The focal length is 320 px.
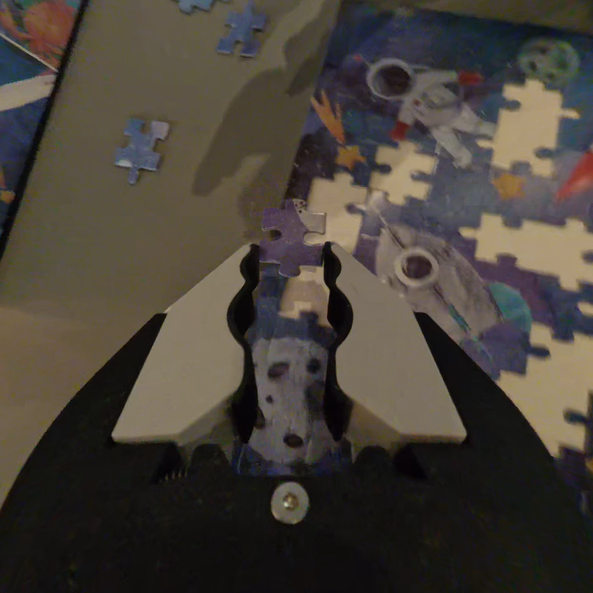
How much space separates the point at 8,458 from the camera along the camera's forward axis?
0.551ft

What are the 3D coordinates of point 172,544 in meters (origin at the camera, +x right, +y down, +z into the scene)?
(-0.018, 0.035, 0.047)

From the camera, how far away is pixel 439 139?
0.586 feet

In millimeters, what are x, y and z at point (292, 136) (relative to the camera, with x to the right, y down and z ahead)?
(-2, -95, 185)

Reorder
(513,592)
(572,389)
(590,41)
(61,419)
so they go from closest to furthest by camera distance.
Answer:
1. (513,592)
2. (61,419)
3. (572,389)
4. (590,41)

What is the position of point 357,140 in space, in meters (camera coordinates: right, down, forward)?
(0.035, -0.091, 0.182)

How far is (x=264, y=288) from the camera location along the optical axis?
0.173 meters

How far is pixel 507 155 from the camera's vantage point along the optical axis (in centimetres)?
17.4

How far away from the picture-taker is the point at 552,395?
15.6cm

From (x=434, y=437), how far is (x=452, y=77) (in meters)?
0.207

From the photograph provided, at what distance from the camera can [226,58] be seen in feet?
0.641

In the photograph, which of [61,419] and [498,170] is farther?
[498,170]

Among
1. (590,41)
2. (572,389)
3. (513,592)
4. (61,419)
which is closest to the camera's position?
(513,592)

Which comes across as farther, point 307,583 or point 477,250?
point 477,250

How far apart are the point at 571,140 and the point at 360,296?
0.171 metres

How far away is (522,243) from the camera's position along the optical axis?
16.7 cm

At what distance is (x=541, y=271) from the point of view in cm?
16.4

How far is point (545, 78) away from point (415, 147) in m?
0.086

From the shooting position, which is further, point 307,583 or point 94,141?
point 94,141

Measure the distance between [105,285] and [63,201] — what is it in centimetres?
6.0

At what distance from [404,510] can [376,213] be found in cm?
14.9

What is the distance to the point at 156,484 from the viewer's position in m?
0.056

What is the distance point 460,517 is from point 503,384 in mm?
132
